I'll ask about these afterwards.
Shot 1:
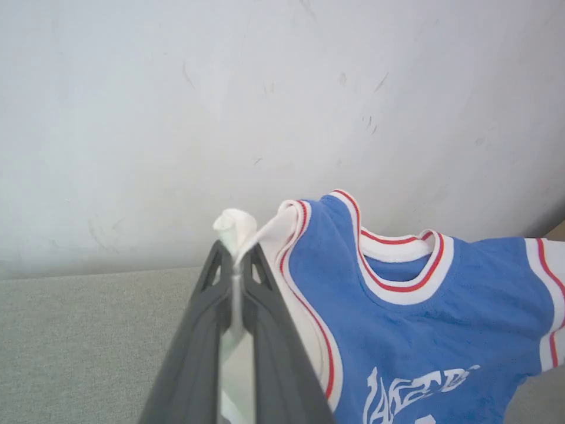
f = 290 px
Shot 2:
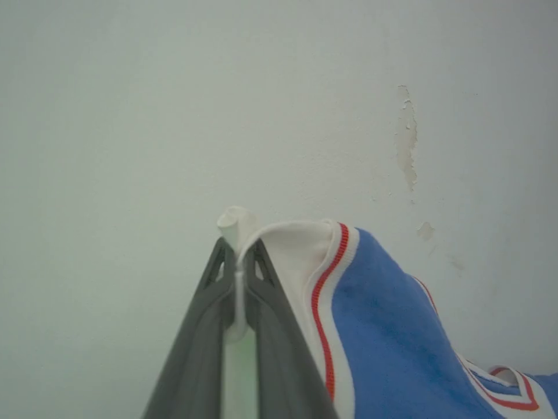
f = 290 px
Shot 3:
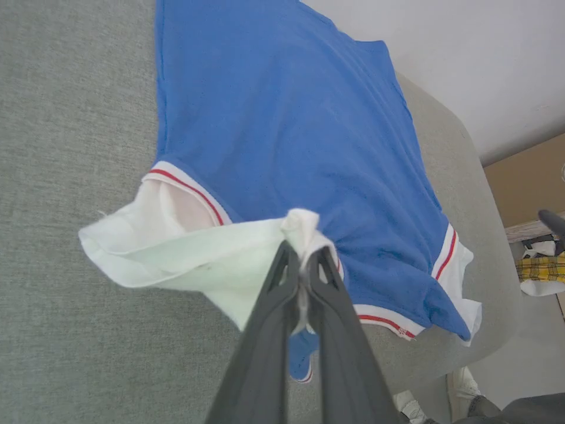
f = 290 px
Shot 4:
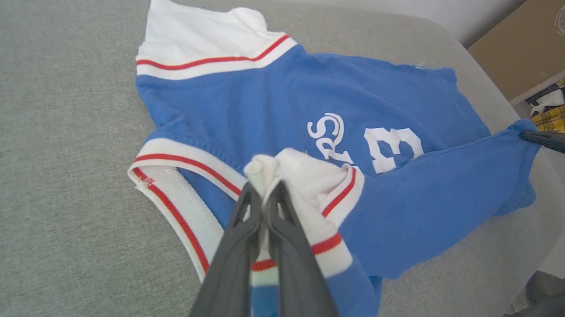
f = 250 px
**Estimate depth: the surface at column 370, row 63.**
approximately 13.0 inches

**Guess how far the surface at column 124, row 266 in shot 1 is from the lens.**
approximately 19.4 inches

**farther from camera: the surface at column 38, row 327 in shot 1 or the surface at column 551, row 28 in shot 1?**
the surface at column 551, row 28 in shot 1

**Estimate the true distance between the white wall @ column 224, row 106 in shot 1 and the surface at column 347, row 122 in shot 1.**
approximately 7.2 inches

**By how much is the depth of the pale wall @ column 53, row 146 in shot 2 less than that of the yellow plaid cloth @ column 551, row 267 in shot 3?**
39.2 inches

